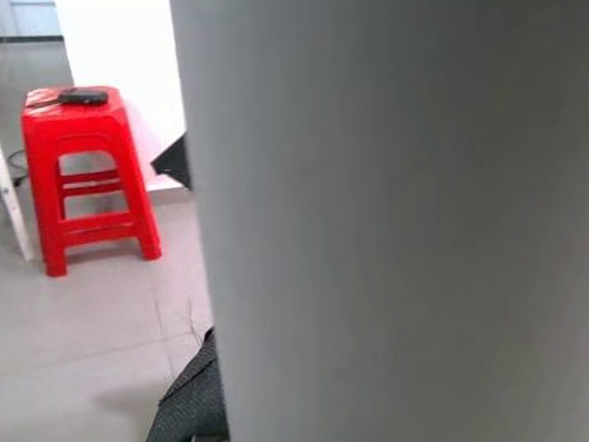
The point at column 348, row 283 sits 2 inches from the camera.
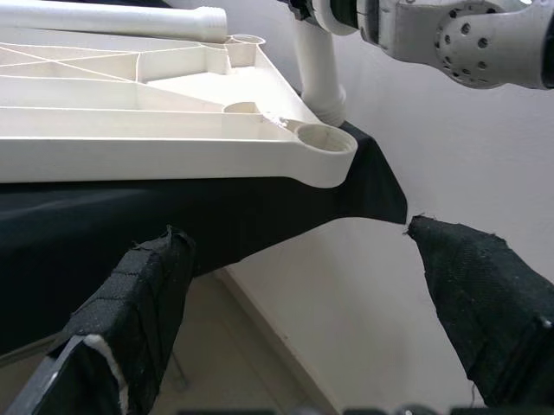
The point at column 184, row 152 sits 11 inches from the camera.
